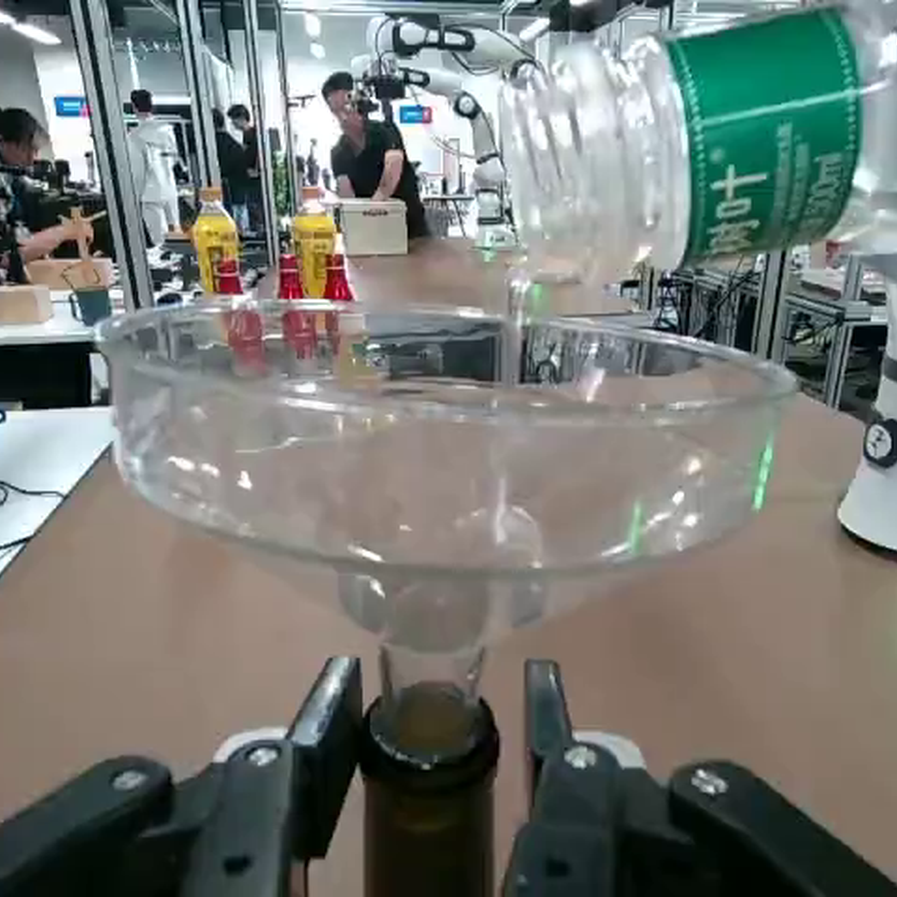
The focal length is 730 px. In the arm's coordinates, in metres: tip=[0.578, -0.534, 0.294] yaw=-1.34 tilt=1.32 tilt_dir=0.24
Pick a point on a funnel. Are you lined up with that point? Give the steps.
Funnel: pixel (335, 507)
Where the gripper would land if lowered vertically: below the picture
Gap right in the picture ≈ -0.011 m
Gap up in the picture ≈ -0.037 m (measured in the arm's xy plane; from this camera angle, the point appears above the landing spot)
Picture right, in the arm's axes = (cos(yaw), sin(yaw)) = (cos(-1.34), sin(-1.34)) = (0.229, -0.973)
Picture up, in the arm's axes = (-sin(yaw), cos(yaw)) = (0.973, 0.229)
Move = gap right · picture right + gap up · picture up = -0.011 · (0.229, -0.973) + (-0.037) · (0.973, 0.229) = (-0.039, 0.002) m
Target = tip + move = (0.578, -0.534) + (-0.039, 0.002) = (0.539, -0.532) m
Distance to move = √((-0.039)² + 0.002²) = 0.039 m
Lined up (within 0.02 m)? 0.039 ≥ 0.02, so no
